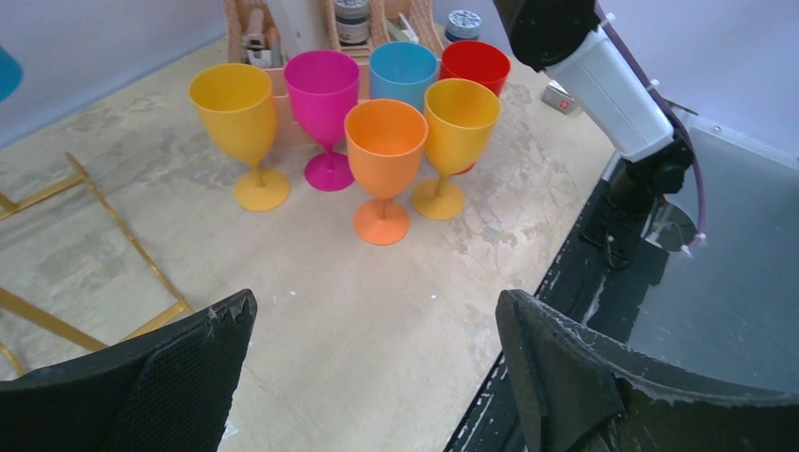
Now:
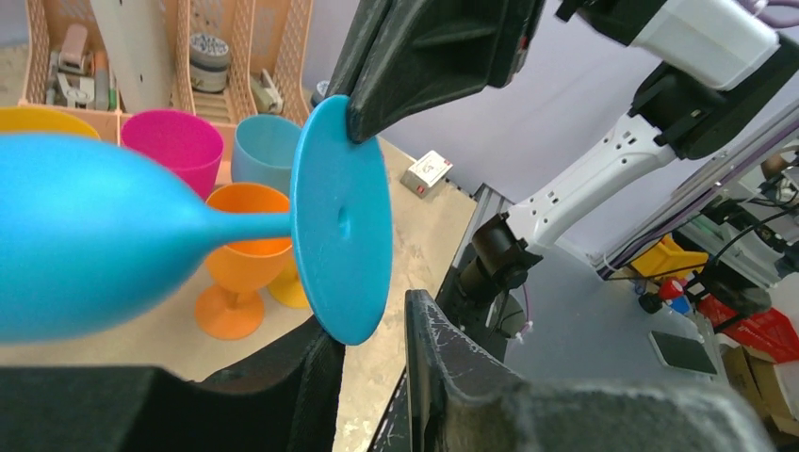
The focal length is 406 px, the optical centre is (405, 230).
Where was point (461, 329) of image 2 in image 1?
[610, 240]
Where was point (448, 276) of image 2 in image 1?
[596, 190]
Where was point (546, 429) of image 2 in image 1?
on the gripper
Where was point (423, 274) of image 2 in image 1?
[567, 188]
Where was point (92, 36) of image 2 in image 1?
[267, 16]
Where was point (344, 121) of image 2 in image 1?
moved
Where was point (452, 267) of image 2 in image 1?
[602, 181]
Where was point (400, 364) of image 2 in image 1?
[541, 272]
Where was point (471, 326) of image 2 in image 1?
[622, 236]
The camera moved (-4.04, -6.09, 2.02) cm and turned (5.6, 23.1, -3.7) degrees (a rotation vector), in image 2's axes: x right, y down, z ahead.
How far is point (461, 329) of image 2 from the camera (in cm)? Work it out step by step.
Same point in image 1: (610, 240)
Lens distortion: small
Corrected for the turn = (610, 240) rotated by (-5.6, -23.1, 3.7) degrees = (430, 284)
Shift in y = 284 - 329 = -45 px
Pixels from centre = 284 - 230 = 54 px
Depth = (focal length * move down - pixels from centre * move ahead) / shift = (406 * (-6.09) - 54 * 2.02) / (-45) = (-2472.54 - 109.08) / (-45) = -2581.62 / (-45) = 57.4 cm
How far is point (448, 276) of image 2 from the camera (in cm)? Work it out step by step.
Same point in image 1: (596, 190)
Lens distortion: small
Corrected for the turn = (596, 190) rotated by (-5.6, -23.1, 3.7) degrees = (420, 238)
Shift in y = 238 - 276 = -38 px
Pixels from centre = 238 - 230 = 8 px
Depth = (focal length * move down - pixels from centre * move ahead) / shift = (406 * (-6.09) - 8 * 2.02) / (-38) = (-2472.54 - 16.16) / (-38) = -2488.7 / (-38) = 65.5 cm
